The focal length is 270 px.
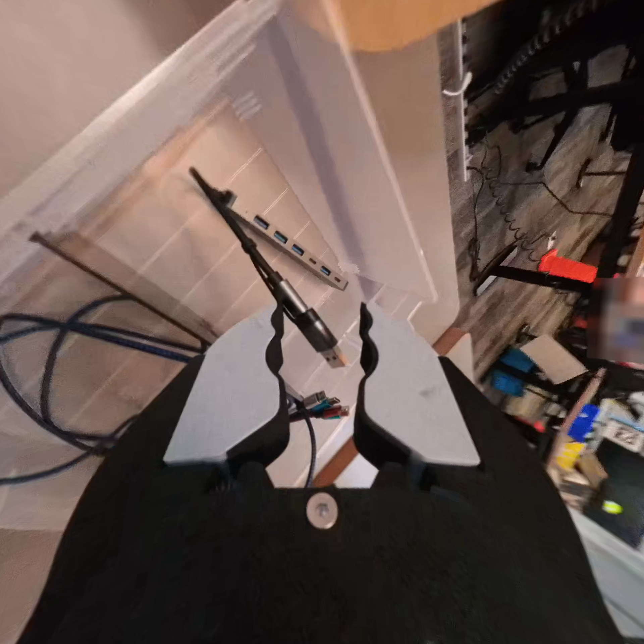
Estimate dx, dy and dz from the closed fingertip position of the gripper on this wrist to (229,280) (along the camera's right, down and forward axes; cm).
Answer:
(-7.8, -2.7, 8.3)

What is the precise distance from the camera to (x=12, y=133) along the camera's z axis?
5.37 inches

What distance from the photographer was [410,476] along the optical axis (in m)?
0.065

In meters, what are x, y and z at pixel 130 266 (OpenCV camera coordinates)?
(-0.131, -0.038, 0.185)

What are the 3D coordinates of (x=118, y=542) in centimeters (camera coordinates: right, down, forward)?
(-3.7, 4.0, 4.9)

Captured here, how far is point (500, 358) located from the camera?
9.557ft

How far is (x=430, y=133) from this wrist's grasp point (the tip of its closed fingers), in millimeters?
280

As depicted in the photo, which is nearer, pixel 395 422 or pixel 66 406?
pixel 395 422

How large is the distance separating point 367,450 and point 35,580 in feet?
1.089

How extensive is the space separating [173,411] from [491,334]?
2.968m

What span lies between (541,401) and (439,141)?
20.298ft

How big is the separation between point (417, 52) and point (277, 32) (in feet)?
0.667

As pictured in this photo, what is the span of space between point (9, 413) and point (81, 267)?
0.349 feet

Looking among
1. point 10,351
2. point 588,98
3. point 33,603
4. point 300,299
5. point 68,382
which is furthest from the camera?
point 588,98

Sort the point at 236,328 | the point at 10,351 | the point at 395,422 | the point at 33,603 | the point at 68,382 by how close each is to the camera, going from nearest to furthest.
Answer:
the point at 395,422 < the point at 236,328 < the point at 10,351 < the point at 68,382 < the point at 33,603

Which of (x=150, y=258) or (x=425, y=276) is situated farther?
(x=425, y=276)

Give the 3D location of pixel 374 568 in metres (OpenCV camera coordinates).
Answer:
(0.008, 0.039, 0.043)

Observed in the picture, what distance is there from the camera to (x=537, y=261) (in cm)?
255.2

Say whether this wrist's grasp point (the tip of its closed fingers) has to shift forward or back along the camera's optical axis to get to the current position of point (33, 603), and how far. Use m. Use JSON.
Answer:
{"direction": "forward", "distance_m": 0.079}

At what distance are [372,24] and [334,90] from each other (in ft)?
0.095

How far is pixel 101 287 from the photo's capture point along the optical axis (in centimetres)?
17.9

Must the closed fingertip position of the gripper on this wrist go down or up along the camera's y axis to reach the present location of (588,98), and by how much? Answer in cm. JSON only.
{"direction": "up", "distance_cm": 95.5}

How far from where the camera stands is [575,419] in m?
2.375

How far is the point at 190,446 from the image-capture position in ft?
0.212

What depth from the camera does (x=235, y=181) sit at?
0.204 meters

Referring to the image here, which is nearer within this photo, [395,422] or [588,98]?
[395,422]

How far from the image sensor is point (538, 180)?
200.0 cm
